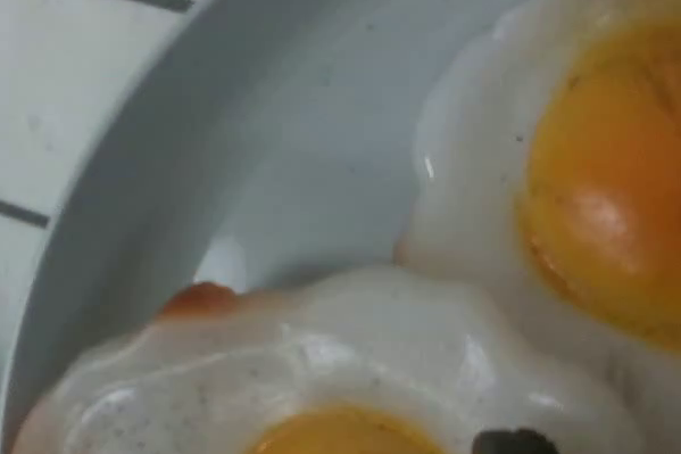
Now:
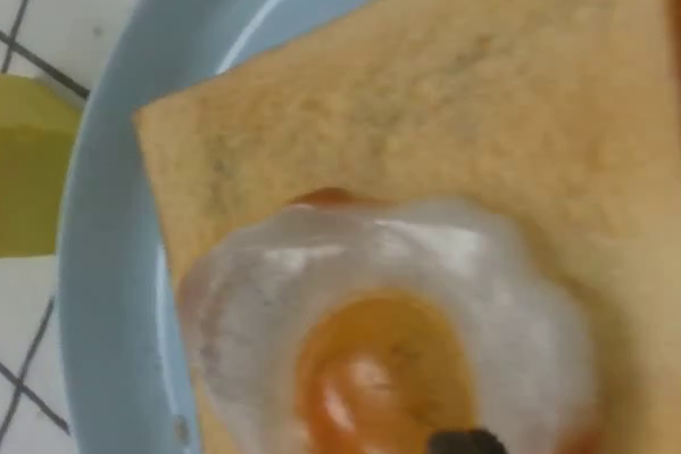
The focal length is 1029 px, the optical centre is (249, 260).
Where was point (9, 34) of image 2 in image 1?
out of view
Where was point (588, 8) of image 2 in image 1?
out of view
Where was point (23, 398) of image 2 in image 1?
out of view
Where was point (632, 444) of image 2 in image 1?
out of view
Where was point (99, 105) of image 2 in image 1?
out of view
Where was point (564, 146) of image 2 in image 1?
out of view
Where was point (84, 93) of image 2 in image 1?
out of view
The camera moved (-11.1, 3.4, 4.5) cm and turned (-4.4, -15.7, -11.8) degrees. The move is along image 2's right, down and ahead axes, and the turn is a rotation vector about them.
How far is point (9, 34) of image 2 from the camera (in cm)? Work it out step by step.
Match in image 1: out of view, so can't triangulate
Depth ~ 28.1 cm
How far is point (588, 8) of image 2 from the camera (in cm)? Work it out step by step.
Match in image 1: out of view, so can't triangulate
Depth ~ 16.4 cm
